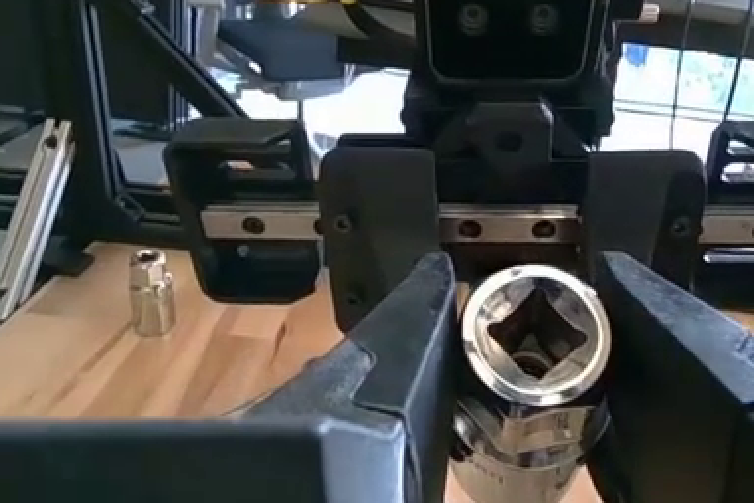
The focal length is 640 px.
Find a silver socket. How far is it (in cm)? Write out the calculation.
Location: (151, 288)
Edges: (152, 250), (152, 335)
Span in pixels = 335 - 250 = 85 px
Physical span ≈ 5.9 cm
Depth = focal length × physical span / span in pixels = 640 × 5.9 / 85 = 44.4 cm
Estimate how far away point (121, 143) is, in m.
0.648
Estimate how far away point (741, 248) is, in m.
0.192
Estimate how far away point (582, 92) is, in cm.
18.2
